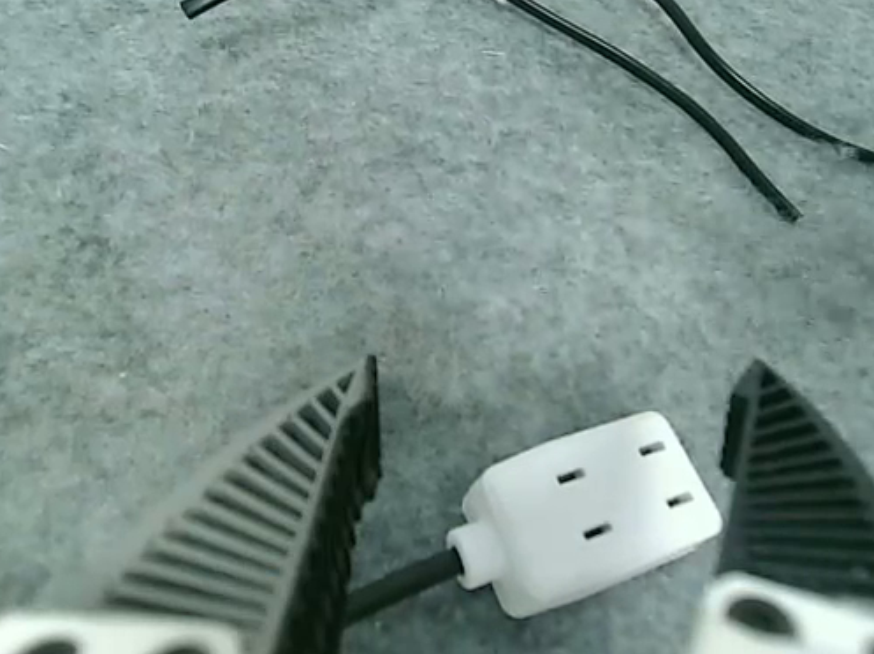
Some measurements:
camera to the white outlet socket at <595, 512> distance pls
About 6.5 inches.

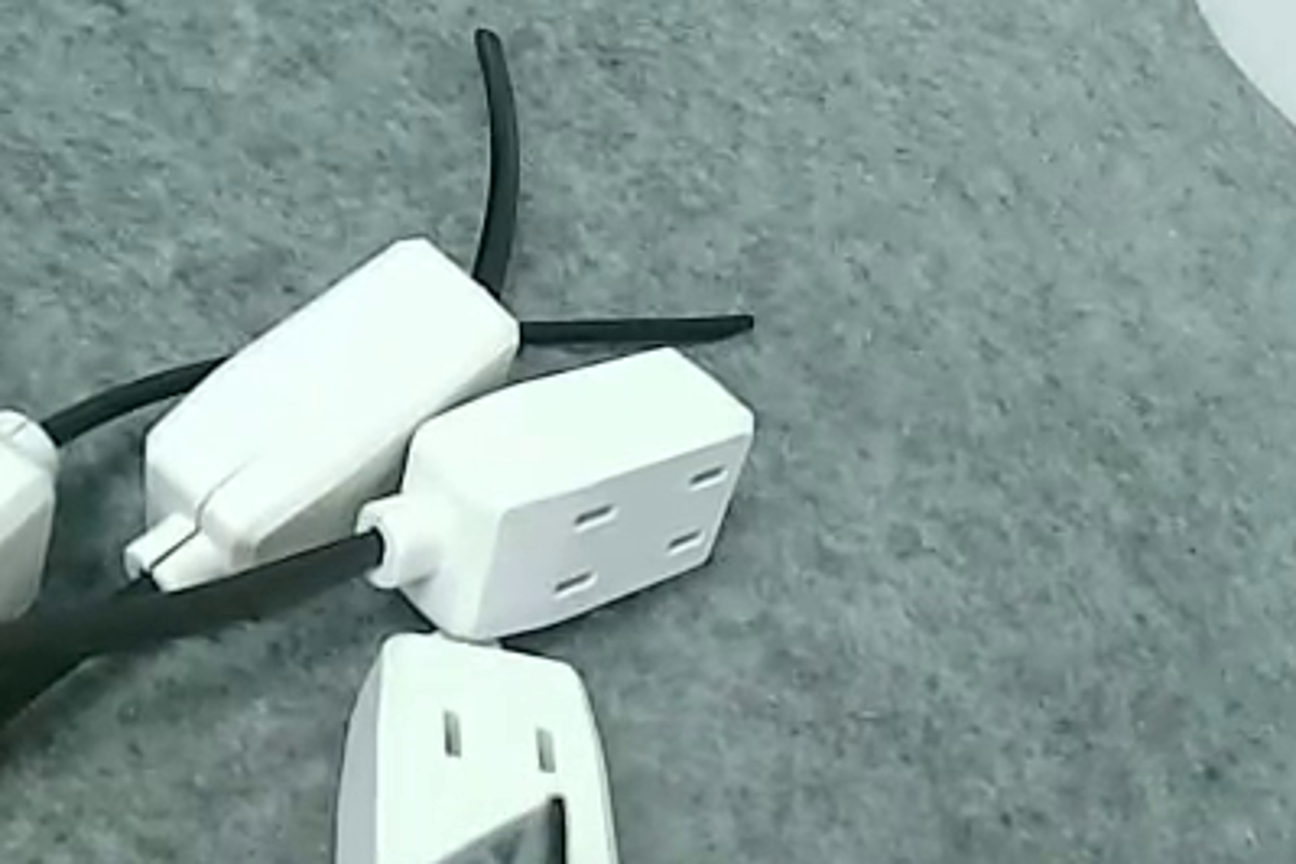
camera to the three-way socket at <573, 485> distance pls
About 7.2 inches.

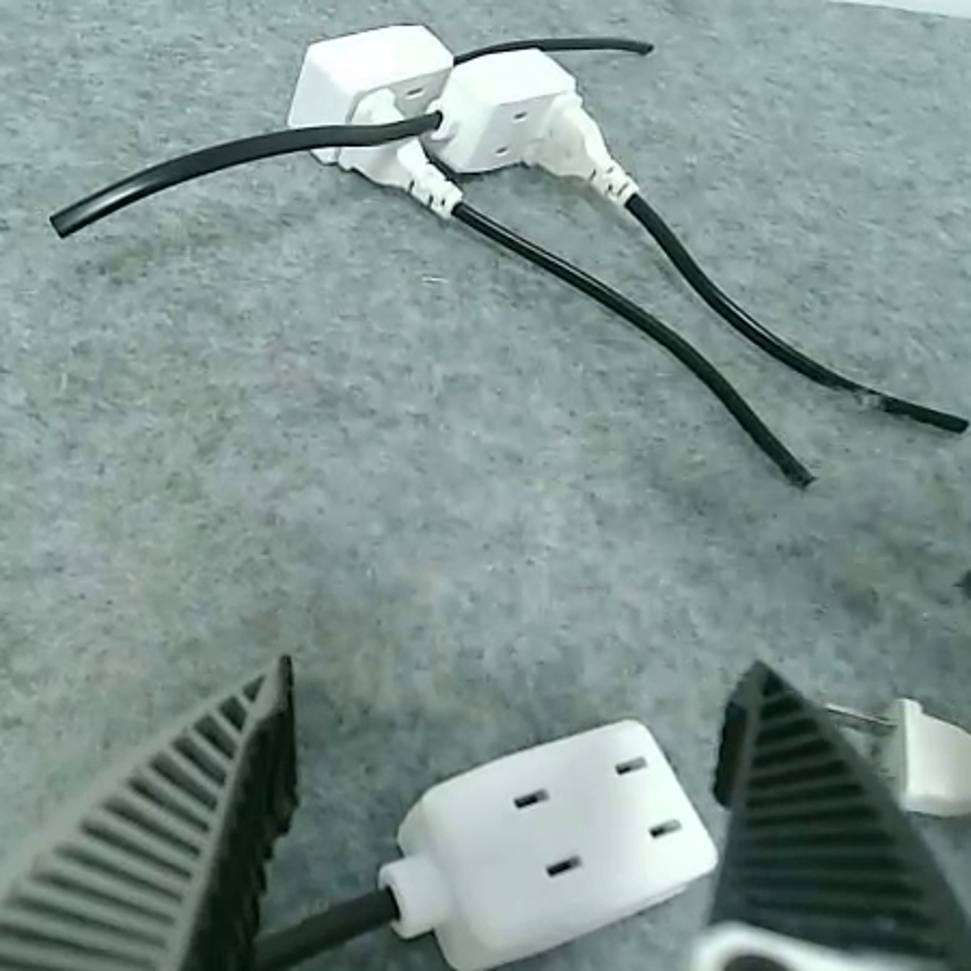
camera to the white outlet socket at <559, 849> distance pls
About 6.5 inches.

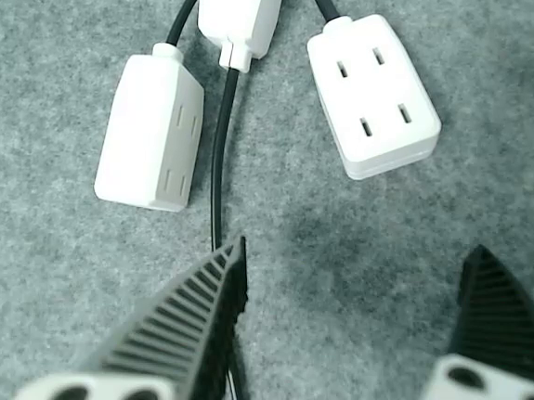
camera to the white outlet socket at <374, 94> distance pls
About 5.0 inches.

